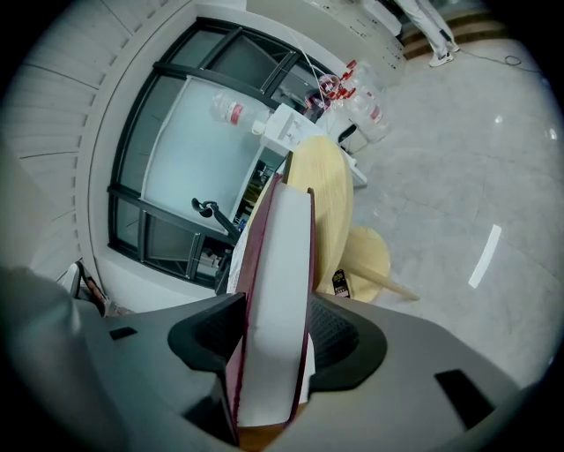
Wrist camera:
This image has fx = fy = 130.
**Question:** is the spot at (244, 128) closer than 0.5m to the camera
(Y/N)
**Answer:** N

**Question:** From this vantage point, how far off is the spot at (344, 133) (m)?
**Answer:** 1.1

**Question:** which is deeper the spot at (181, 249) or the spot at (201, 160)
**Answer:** spot at (181, 249)

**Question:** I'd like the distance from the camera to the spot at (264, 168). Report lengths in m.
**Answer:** 1.7

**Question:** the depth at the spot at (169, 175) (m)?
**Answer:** 1.3

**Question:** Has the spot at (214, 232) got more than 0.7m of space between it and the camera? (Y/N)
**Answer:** Y

